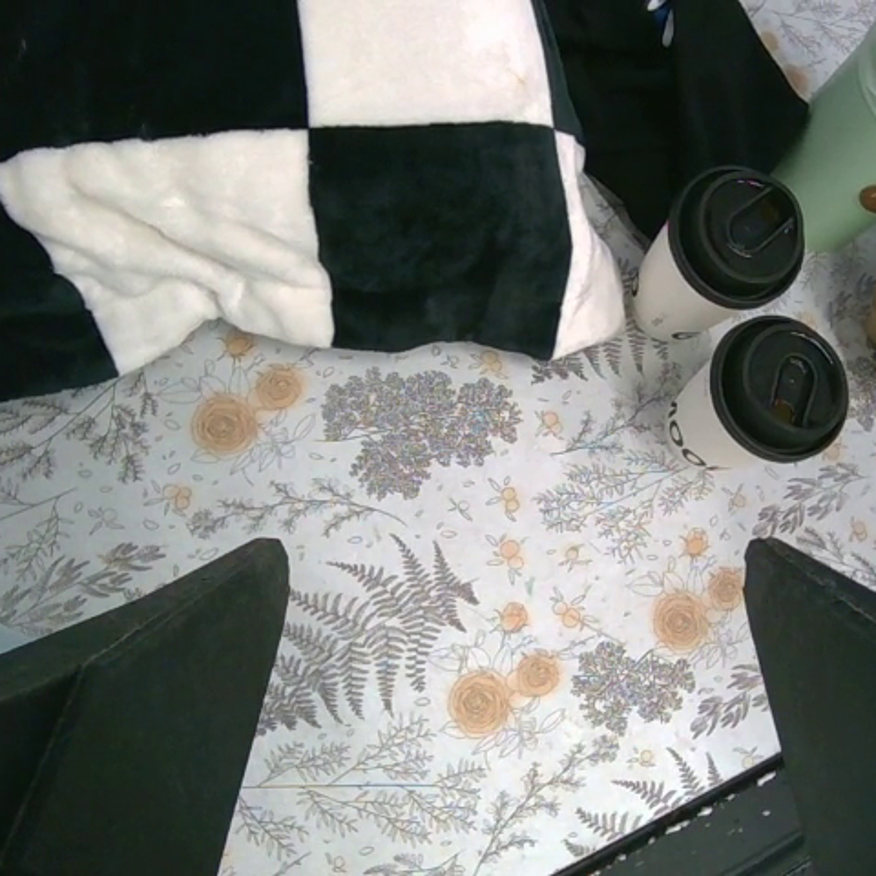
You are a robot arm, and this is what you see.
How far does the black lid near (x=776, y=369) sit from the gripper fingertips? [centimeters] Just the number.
34.6

